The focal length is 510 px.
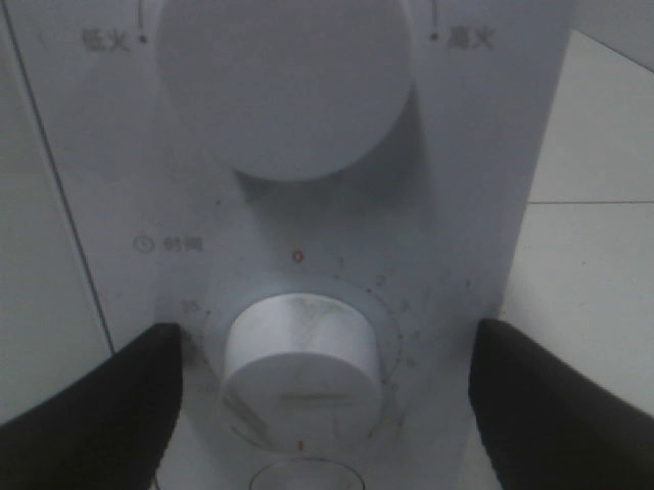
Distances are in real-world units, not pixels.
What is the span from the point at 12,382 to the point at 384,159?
0.366ft

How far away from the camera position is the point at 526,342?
10.4 centimetres

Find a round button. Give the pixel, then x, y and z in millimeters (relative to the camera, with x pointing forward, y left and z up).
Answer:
(301, 475), at (153, 8, -75)

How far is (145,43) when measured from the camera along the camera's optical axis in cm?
8.6

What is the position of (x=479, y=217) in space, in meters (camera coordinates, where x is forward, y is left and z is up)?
(0.105, -0.031, 0.001)

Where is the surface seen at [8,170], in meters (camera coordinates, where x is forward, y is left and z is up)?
(0.099, 0.061, 0.010)

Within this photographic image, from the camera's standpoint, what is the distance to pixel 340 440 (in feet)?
0.39

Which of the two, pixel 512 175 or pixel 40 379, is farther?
pixel 40 379

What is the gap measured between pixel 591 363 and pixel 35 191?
0.26m

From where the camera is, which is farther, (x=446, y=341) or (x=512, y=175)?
(x=446, y=341)

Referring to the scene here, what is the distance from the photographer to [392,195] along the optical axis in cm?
10.2

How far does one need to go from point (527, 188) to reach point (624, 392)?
0.657 ft

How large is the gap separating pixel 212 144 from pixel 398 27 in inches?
1.26

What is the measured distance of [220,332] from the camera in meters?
0.12

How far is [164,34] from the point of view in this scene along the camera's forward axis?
7.0cm

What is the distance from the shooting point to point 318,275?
11.3 centimetres

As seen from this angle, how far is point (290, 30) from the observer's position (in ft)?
0.23

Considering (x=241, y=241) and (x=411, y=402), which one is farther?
(x=411, y=402)
